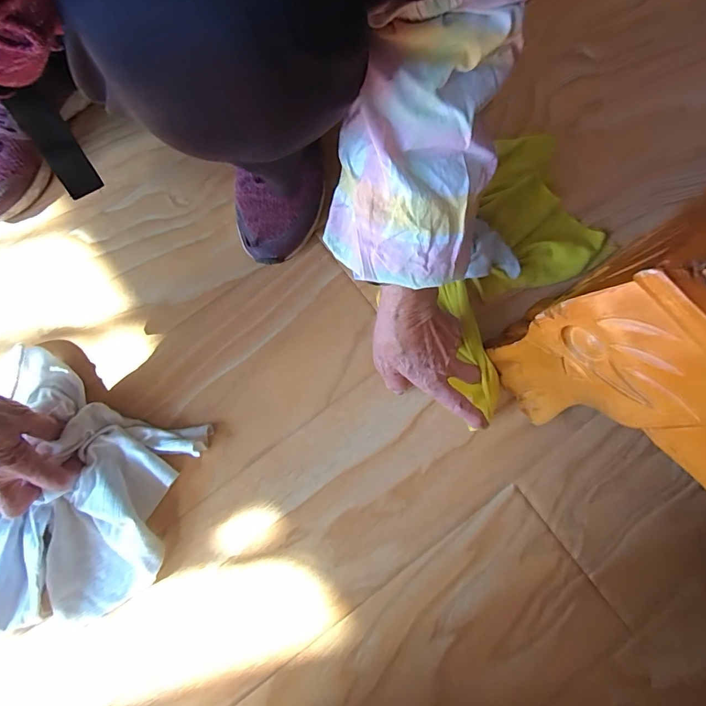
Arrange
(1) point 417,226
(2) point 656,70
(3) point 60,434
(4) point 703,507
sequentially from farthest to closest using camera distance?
(2) point 656,70
(4) point 703,507
(3) point 60,434
(1) point 417,226

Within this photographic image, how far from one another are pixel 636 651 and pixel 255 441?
0.407 meters

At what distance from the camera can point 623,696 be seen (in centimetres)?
42.5

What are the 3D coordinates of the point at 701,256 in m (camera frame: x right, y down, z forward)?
(0.154, -0.044, 0.201)

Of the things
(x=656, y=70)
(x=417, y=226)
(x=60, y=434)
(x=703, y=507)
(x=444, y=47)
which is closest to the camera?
(x=444, y=47)

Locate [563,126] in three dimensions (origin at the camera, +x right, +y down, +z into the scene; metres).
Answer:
(0.245, -0.270, 0.508)

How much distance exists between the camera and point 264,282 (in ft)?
1.475

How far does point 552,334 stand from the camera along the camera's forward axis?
295mm

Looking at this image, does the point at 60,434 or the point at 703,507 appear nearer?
the point at 60,434

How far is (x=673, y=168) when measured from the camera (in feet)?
1.595

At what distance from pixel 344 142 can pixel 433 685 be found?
47.6cm

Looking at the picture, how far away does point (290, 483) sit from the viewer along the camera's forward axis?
1.388 feet

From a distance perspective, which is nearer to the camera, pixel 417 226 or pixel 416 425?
pixel 417 226

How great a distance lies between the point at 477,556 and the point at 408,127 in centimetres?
38.6

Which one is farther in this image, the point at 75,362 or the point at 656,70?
the point at 656,70

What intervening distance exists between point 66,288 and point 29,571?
0.423 m

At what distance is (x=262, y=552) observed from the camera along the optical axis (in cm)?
41.4

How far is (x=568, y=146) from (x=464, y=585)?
1.621 feet

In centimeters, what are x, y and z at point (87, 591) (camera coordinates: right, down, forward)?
(-26.0, 23.0, 39.5)

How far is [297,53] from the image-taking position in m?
0.166

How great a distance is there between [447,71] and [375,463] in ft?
1.114

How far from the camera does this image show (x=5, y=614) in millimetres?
372

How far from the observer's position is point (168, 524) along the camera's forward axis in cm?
41.4
